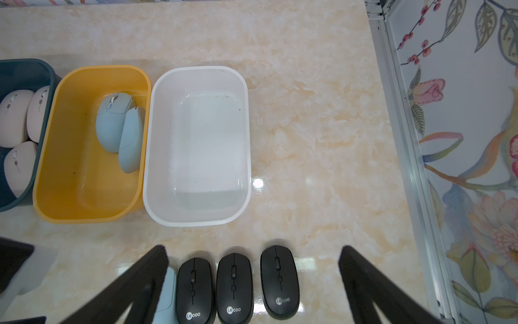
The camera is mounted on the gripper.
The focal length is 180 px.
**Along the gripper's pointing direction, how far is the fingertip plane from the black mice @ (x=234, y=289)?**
~98 mm

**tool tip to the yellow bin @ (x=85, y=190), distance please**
~388 mm

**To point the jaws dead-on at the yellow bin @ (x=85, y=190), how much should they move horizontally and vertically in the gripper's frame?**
left by 310 mm / down by 114 mm

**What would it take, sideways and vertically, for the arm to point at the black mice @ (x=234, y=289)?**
left by 29 mm / down by 204 mm

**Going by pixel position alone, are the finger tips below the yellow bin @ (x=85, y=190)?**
yes

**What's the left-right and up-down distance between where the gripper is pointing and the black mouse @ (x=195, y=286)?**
left by 91 mm / down by 204 mm

